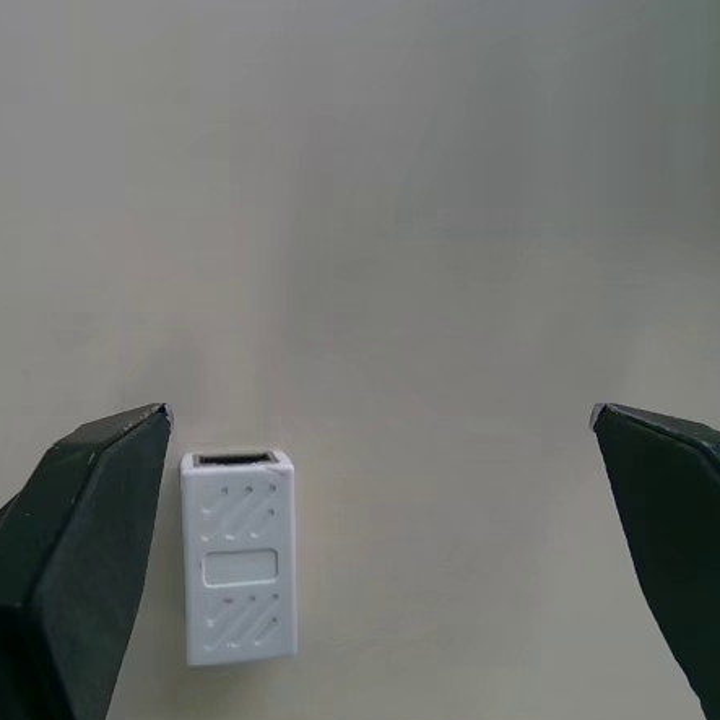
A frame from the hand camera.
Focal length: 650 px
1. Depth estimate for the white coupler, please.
118 millimeters
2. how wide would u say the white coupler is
20 millimeters
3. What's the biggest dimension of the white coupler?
38 millimeters
